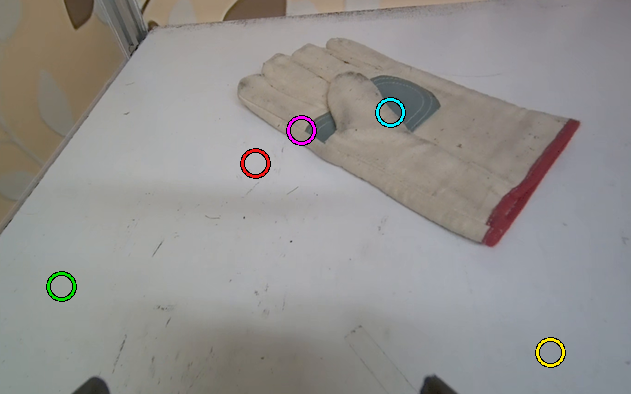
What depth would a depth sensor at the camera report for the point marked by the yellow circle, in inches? Approx. 6.7 inches.
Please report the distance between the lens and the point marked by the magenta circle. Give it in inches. Approx. 10.4 inches.
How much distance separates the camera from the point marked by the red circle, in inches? Approx. 10.1 inches.
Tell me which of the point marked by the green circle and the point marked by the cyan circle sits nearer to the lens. The point marked by the green circle.
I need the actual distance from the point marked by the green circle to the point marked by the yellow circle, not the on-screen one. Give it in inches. Approx. 11.6 inches.
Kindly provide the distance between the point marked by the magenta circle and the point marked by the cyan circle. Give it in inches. Approx. 2.8 inches.
